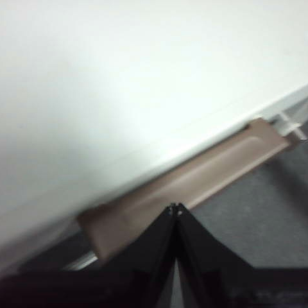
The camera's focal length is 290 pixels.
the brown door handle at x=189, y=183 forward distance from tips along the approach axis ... 4 centimetres
